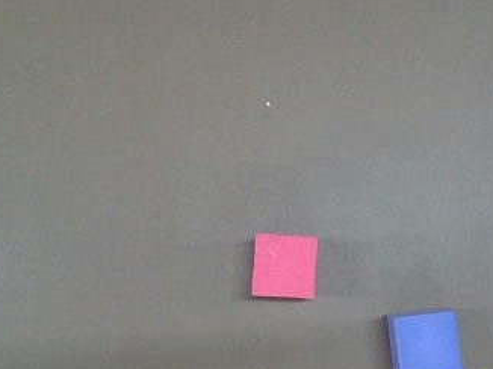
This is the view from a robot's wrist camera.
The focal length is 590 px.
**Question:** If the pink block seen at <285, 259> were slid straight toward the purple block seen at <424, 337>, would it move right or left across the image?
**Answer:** right

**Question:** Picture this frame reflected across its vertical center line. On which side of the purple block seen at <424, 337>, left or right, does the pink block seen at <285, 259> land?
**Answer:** right

